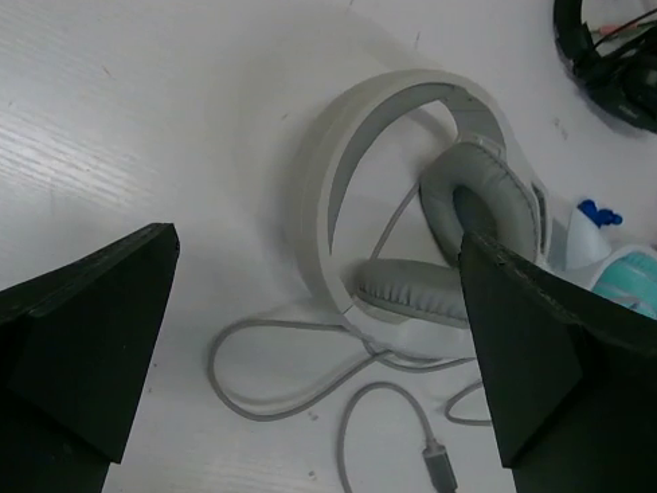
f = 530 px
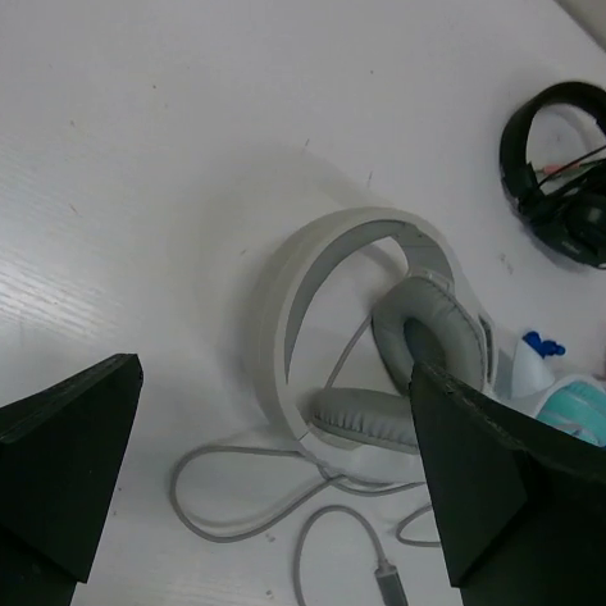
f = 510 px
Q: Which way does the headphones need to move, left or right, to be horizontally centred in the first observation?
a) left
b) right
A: a)
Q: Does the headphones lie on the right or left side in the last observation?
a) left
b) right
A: b)
